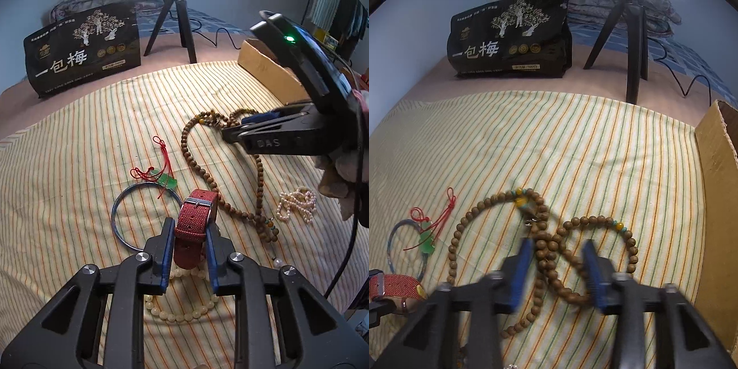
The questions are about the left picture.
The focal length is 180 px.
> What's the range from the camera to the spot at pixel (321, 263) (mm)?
144 millimetres
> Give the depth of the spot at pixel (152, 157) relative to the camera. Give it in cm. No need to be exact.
19 centimetres
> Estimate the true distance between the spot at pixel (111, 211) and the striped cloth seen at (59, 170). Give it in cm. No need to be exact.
9 centimetres
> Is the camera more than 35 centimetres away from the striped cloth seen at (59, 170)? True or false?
false
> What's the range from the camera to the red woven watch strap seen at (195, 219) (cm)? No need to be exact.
11 centimetres
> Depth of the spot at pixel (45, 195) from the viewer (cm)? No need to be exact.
16 centimetres
